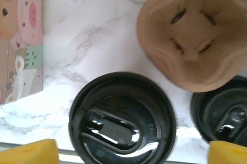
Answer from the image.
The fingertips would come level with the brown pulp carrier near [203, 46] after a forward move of 14.1cm.
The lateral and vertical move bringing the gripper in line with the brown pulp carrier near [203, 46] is 7.6cm right and 0.3cm up.
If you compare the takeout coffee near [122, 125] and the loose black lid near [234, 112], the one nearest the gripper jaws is the takeout coffee.
